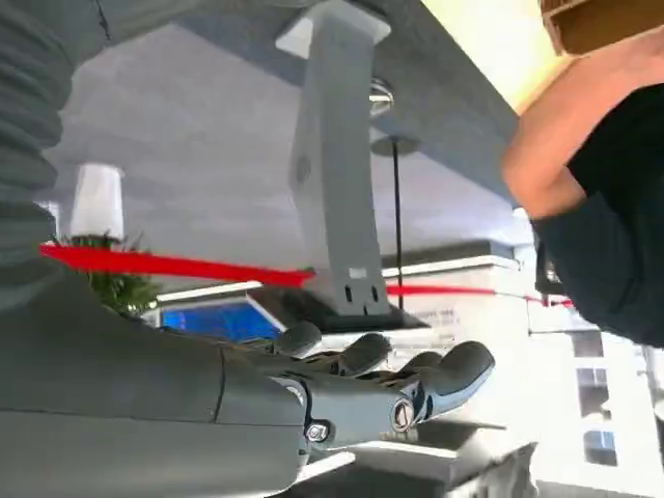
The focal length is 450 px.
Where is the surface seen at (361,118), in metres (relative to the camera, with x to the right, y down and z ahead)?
(0.099, -0.430, 1.481)

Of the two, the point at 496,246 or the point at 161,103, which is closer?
the point at 161,103

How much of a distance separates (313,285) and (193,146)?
1.545 m

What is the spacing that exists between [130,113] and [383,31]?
128.7 cm

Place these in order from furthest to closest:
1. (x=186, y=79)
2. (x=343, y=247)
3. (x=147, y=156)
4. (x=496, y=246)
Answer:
(x=496, y=246) > (x=147, y=156) > (x=186, y=79) > (x=343, y=247)

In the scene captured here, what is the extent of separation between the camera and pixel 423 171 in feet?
10.007

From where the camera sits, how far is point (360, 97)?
1490mm

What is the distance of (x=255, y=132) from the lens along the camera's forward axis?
2.397 m

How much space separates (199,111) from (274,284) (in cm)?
112.2

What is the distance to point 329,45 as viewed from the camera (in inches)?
57.01

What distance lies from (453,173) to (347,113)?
1.839m

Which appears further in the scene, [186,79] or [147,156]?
[147,156]

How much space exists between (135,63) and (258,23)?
0.561 metres

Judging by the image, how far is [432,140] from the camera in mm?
2568

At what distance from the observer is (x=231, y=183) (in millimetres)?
3138

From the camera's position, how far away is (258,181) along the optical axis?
10.262 ft

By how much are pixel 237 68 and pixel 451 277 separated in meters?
3.942

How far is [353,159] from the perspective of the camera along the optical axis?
1.437 meters

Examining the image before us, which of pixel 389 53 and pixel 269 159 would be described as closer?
pixel 389 53

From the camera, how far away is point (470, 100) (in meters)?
2.128

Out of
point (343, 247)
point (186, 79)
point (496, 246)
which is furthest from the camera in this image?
point (496, 246)

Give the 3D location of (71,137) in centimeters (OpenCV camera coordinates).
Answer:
(-135.5, -58.1, 239.9)

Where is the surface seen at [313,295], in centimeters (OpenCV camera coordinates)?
(-5.3, 13.9, 136.2)
